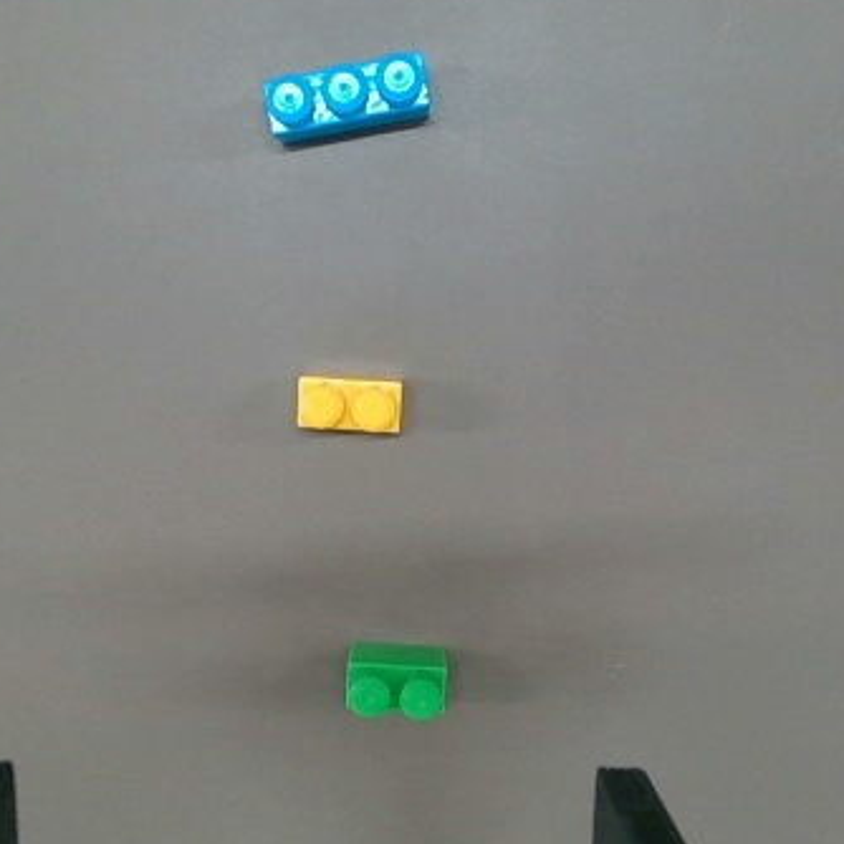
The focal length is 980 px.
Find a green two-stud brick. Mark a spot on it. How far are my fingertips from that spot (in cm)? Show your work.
Where the fingertips would meet: pixel (310, 788), depth ≈ 16.4 cm
Green two-stud brick: pixel (397, 678), depth ≈ 61.8 cm
Forward = object depth - fingertip depth = 61.8 - 16.4 = 45.4 cm
Right of the fingertips ≈ 2.7 cm
Down from the fingertips ≈ 10.2 cm
Distance = √(forward² + right² + down²) = √(45.4² + 2.7² + 10.2²) = 46.6 cm
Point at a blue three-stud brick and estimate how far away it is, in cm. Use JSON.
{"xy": [344, 97], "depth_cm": 56.6}
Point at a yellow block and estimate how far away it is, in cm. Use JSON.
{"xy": [352, 405], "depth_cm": 59.5}
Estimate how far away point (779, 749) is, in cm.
65.5
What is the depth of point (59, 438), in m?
0.64
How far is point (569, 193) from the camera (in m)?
0.61
